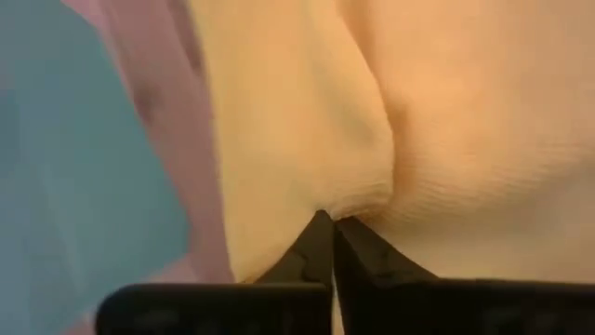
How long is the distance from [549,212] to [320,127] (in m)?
0.094

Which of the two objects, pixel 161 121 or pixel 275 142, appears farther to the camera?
pixel 161 121

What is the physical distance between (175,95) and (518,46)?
16.7 cm

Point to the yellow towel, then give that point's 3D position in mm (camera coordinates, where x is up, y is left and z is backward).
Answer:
(358, 201), at (-11, -22, -108)

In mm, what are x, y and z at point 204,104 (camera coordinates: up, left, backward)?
(35, 51, -167)

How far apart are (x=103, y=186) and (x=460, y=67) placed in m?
0.205

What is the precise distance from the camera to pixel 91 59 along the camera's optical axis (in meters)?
0.191

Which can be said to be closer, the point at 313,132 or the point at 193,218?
the point at 313,132

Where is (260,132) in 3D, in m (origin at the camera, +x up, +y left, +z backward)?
(0.017, 0.017, -0.139)

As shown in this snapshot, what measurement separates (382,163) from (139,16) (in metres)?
0.171

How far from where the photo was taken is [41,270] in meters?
0.200

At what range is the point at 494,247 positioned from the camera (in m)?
0.121

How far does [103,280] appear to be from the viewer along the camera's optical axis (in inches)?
7.25

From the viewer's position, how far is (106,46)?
0.188 m

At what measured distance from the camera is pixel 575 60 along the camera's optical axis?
0.115 m

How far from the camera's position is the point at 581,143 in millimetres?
109

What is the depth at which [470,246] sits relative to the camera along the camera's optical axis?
0.398 ft

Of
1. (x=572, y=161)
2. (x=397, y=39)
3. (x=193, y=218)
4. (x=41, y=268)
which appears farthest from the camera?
(x=41, y=268)
